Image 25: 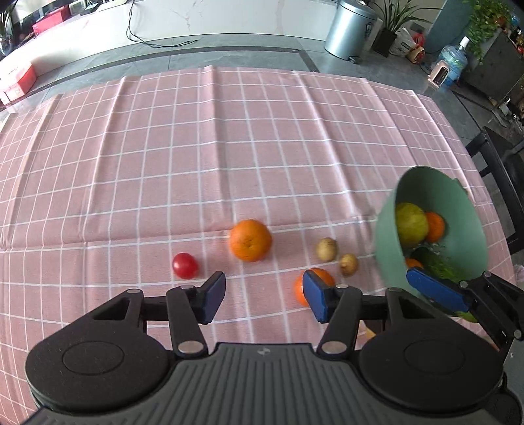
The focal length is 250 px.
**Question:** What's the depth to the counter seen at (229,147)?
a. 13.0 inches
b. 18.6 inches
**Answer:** a.

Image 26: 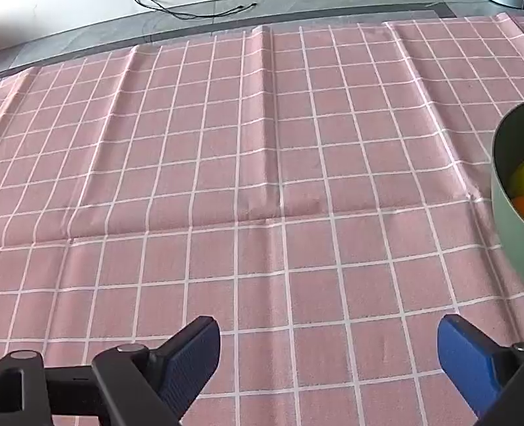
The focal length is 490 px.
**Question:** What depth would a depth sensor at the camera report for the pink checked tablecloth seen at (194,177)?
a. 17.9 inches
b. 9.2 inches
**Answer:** a.

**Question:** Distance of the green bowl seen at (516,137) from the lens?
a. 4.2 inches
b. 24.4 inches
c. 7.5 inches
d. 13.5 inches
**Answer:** d.

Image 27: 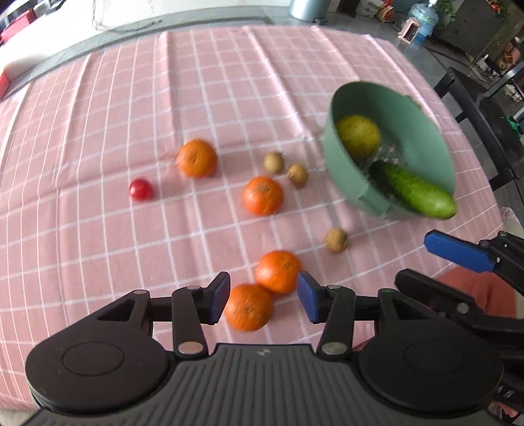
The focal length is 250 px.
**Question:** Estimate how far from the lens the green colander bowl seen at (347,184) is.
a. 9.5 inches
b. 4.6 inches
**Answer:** a.

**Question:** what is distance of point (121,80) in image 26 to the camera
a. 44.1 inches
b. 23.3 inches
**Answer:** b.

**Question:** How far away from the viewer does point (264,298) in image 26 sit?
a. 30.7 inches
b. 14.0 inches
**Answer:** b.

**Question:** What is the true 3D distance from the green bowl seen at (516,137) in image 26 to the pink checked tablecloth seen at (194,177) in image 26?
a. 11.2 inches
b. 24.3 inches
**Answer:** a.

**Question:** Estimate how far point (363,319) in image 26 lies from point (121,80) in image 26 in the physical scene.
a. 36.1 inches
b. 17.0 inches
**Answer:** b.

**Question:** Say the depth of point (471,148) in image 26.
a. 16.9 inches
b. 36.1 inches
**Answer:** a.

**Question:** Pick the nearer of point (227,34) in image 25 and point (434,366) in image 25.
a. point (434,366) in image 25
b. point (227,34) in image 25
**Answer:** a.

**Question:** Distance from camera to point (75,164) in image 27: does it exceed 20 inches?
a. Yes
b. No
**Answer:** b.

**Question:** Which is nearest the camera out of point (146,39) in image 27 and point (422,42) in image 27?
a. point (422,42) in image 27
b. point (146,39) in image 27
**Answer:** b.

